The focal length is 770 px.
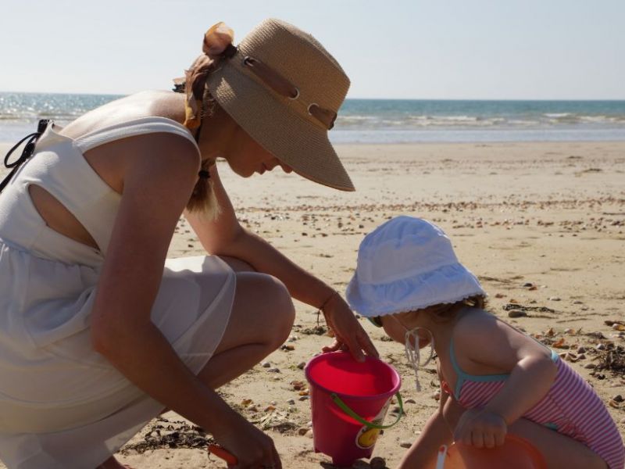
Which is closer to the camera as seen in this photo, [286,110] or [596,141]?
[286,110]

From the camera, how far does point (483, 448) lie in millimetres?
2141

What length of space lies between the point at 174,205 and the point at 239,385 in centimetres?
146

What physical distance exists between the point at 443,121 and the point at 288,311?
34177 mm

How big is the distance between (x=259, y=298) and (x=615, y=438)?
1224mm

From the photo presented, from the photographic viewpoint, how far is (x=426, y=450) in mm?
2662

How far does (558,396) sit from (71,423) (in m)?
1.51

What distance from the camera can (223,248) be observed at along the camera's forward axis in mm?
3094

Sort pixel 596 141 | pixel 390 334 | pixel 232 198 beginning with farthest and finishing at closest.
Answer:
pixel 596 141 → pixel 232 198 → pixel 390 334

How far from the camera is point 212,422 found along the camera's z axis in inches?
84.6

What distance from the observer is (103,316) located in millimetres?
2037

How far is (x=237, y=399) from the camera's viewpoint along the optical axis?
321 cm

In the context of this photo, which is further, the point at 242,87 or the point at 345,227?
the point at 345,227

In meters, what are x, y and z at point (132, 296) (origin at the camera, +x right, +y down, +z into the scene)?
(-0.48, 0.17, 2.04)

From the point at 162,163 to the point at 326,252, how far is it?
3.93 m

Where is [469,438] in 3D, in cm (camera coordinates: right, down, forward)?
(44, 57, 213)

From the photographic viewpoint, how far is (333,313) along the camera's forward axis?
2.96 m

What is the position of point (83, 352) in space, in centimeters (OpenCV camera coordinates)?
(-67, 34, 224)

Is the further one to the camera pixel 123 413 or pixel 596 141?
pixel 596 141

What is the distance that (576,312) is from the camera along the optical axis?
4340mm

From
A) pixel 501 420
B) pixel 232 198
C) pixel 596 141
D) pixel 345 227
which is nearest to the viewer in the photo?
pixel 501 420

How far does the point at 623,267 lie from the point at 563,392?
3368 mm

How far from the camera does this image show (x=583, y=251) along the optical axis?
19.7ft
